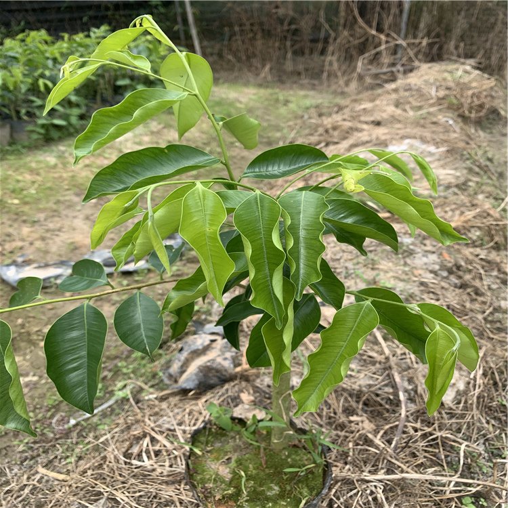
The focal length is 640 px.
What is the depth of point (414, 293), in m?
1.234
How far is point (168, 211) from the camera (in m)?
0.602
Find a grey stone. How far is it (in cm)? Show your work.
Pixel: (202, 363)
Edges: (163, 377), (236, 351)
Apparent span = sqrt((236 - 163)**2 + (377 - 351)**2) = 77 px
Real span ~ 13.4 cm
Distance from the camera = focal length * real span / apparent span = 640 * 13.4 / 77 = 111.4 cm
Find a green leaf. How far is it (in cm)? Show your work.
Pixel: (147, 168)
Edges: (89, 185), (208, 154)
Apparent span = sqrt((208 - 89)**2 + (185 - 154)**2) = 123 px
Real span ~ 13.3 cm
Distance from the camera = focal length * real span / apparent span = 640 * 13.3 / 123 = 69.2 cm
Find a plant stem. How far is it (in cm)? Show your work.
Pixel: (282, 411)
Edges: (279, 450), (284, 372)
Apparent span = sqrt((284 - 279)**2 + (450 - 372)**2) = 78 px
Real span ~ 10.3 cm
Distance from the camera = focal length * real span / apparent span = 640 * 10.3 / 78 = 84.5 cm
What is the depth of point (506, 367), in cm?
109.2
